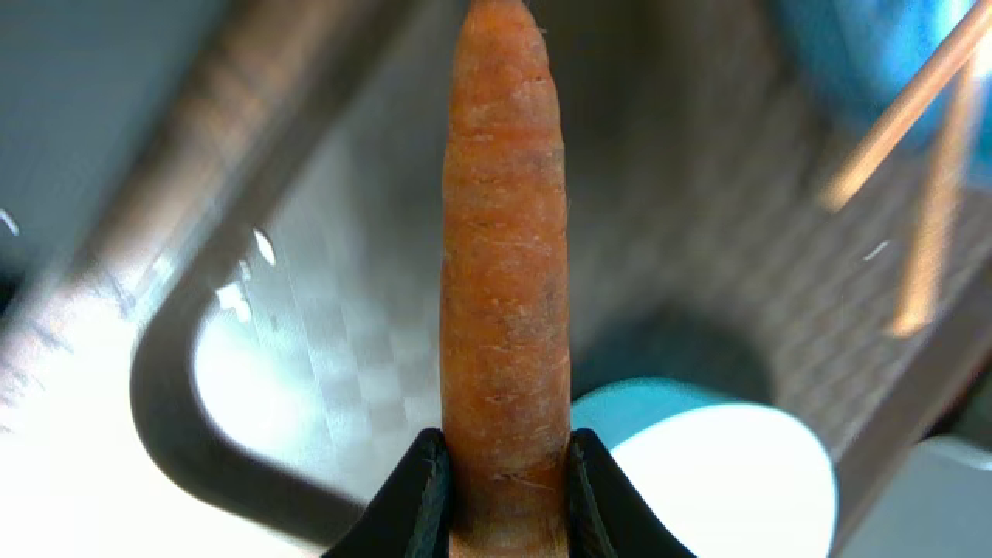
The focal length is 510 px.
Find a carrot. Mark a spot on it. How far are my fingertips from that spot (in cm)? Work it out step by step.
Where the fingertips would meet: at (494, 458), depth ≈ 9.5 cm
Carrot: at (504, 272), depth ≈ 7.9 cm
Forward = object depth - fingertip depth = 7.9 - 9.5 = -1.6 cm
Right of the fingertips ≈ 0.2 cm
Down from the fingertips ≈ -3.5 cm
Total distance = √(forward² + right² + down²) = √((-1.6)² + 0.2² + (-3.5)²) = 3.9 cm
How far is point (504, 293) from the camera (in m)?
0.079
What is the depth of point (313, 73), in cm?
13.8
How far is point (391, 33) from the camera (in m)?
0.142
